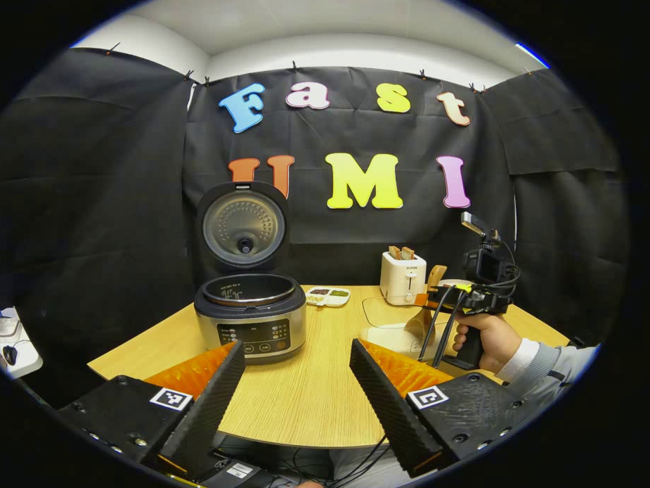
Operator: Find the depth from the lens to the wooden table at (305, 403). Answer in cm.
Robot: 27
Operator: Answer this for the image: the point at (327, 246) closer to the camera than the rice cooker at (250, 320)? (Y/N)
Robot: N.
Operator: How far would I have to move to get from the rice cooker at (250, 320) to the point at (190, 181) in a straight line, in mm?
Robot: 974
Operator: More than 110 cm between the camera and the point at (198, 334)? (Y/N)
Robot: N.
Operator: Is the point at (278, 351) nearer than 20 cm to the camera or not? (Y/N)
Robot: N.
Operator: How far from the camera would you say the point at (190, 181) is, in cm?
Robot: 96
